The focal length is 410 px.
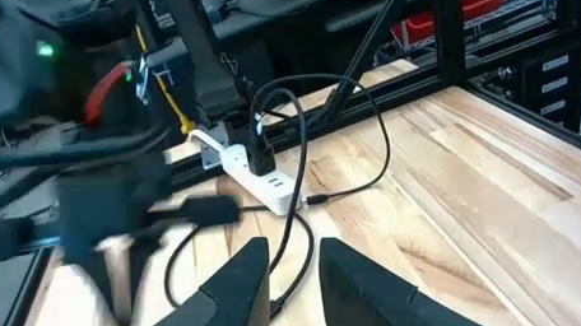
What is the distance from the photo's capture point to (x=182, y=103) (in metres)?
1.036

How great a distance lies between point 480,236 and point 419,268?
7.4 centimetres

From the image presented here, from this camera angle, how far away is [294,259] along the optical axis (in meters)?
0.481

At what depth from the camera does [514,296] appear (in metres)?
0.371

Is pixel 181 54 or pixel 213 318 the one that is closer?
pixel 213 318

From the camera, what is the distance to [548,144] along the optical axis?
0.530 m

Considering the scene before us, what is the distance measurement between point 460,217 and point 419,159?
127mm

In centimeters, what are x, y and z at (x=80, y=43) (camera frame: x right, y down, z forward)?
(-13.7, -7.8, 26.1)

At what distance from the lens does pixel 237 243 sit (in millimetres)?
530

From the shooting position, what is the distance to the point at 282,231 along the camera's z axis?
529mm

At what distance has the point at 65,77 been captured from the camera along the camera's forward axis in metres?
0.241

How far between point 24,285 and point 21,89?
46.2 cm

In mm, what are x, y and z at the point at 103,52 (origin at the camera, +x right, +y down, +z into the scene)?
(-131, -78, 283)

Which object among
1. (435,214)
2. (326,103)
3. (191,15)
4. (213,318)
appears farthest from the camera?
(326,103)

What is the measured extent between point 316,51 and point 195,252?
0.676 meters

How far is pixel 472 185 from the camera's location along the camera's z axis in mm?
505

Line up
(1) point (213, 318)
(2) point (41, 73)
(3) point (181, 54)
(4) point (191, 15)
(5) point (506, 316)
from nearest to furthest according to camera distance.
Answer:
(1) point (213, 318)
(2) point (41, 73)
(5) point (506, 316)
(4) point (191, 15)
(3) point (181, 54)

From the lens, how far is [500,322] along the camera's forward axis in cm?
35.4

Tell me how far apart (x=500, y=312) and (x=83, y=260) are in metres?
0.340

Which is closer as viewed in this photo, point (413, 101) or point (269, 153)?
point (269, 153)

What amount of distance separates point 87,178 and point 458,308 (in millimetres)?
326

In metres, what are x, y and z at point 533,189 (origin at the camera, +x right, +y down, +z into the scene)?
(0.266, 0.029, 0.474)

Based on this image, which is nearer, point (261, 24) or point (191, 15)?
point (191, 15)
